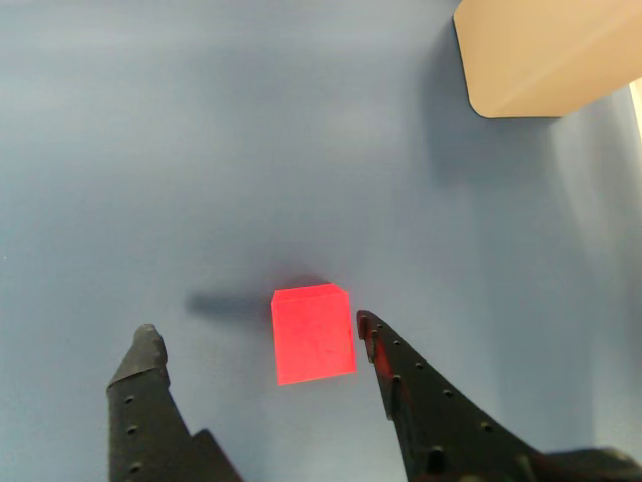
The distance from the camera to the blue-grey tabletop @ (151, 150) comes out to 177 mm.
The estimated depth of the point at (558, 274) from the camera is 207 mm.
The range from the camera to the point at (601, 331) is 211 mm.
Seen from the camera, the point at (401, 310) lies at a depth of 194 mm.
Of the point at (54, 254) and the point at (453, 74), the lower depth value goes to the point at (54, 254).
The real-world distance between the point at (601, 331) and the blue-grey tabletop @ (151, 150) is approximately 278 mm.
The point at (273, 267) appears at a camera distance of 184 mm.
The point at (98, 429) sits 174 mm from the camera.
